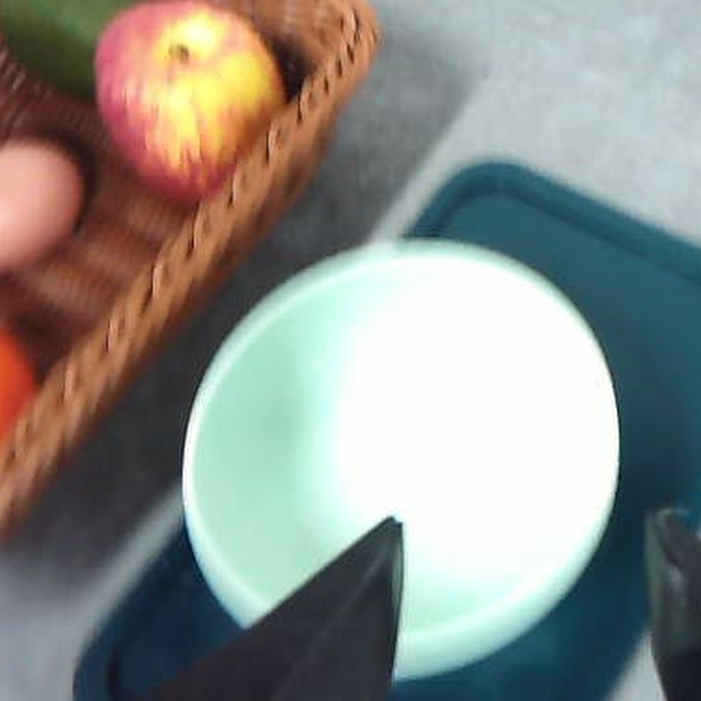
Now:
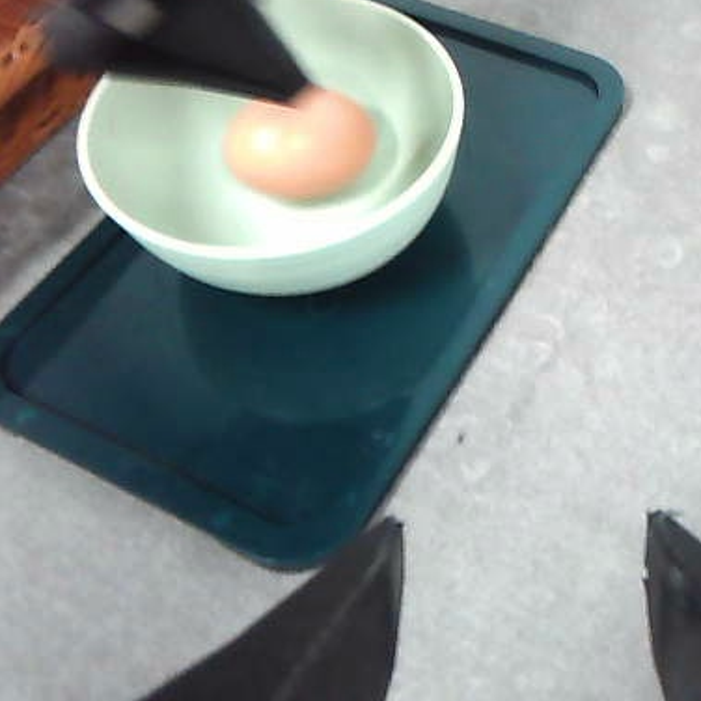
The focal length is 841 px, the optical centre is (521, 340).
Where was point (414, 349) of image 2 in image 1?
[549, 695]
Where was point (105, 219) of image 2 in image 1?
hidden
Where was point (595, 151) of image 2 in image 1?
out of view
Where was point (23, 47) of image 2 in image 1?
[123, 327]
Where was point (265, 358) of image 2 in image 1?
hidden
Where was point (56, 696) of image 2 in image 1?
out of view
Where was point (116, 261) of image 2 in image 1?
hidden
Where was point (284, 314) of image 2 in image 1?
hidden
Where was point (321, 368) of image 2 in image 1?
out of view
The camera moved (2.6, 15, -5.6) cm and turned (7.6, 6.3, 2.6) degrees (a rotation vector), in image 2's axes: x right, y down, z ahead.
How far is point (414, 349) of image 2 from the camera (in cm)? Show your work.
Same point in image 1: (549, 695)
Lens distortion: small
With the camera's turn undone = (549, 695) rotated by (-7.6, -6.3, -2.6) degrees = (475, 836)
Parallax in y = 836 - 349 = 487 px
Pixels from centre = 836 - 340 = 496 px
Depth = (focal length * move down - pixels from centre * move ahead) / parallax = (841 * 15 - 496 * (-5.6)) / 487 = (12615 - (-2777.6)) / 487 = 15392.6 / 487 = 31.6 cm
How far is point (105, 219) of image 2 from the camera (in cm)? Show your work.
Same point in image 1: hidden, so can't triangulate
Estimated depth: about 35.0 cm
